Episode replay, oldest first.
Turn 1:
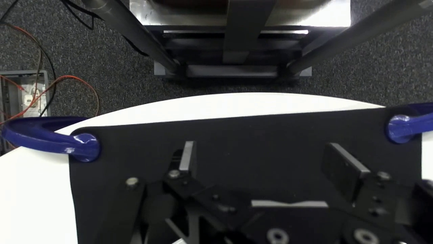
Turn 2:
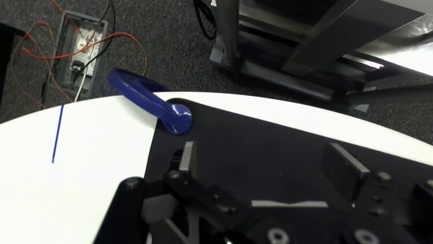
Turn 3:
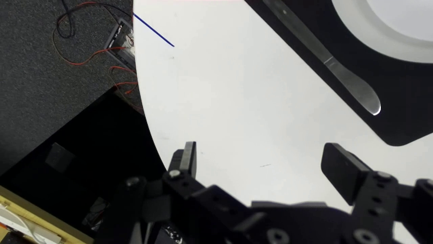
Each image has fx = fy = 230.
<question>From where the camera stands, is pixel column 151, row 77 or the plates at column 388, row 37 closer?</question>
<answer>The plates at column 388, row 37</answer>
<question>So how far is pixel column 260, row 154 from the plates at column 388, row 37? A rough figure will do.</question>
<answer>Roughly 23 cm</answer>
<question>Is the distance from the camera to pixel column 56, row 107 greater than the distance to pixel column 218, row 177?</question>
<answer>Yes</answer>
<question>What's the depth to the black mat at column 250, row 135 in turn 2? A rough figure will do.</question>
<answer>Roughly 23 cm</answer>
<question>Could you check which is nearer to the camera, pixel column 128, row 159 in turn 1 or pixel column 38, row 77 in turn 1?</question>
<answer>Pixel column 128, row 159 in turn 1</answer>
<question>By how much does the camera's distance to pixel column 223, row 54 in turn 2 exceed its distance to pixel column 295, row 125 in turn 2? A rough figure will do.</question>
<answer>Roughly 65 cm</answer>
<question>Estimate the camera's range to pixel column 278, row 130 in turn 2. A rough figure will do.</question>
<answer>Roughly 23 cm</answer>
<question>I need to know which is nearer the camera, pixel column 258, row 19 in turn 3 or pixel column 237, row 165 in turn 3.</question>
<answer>Pixel column 258, row 19 in turn 3</answer>
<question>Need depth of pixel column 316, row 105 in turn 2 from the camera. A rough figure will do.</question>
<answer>Roughly 94 cm</answer>
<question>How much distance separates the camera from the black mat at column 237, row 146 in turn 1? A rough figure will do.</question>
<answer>Roughly 25 cm</answer>
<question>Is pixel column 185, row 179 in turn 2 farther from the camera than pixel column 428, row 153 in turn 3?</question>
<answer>No</answer>
